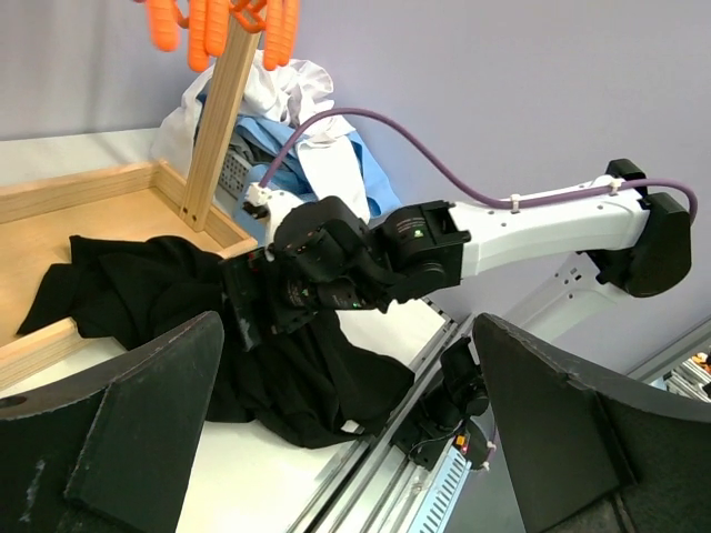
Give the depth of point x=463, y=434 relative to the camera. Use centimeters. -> 67.8
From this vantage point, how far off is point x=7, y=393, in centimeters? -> 43.5
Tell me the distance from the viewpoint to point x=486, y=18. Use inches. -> 28.7
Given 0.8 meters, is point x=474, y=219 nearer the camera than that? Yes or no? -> yes
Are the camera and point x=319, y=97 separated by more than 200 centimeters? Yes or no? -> no
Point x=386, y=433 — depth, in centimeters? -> 61.5
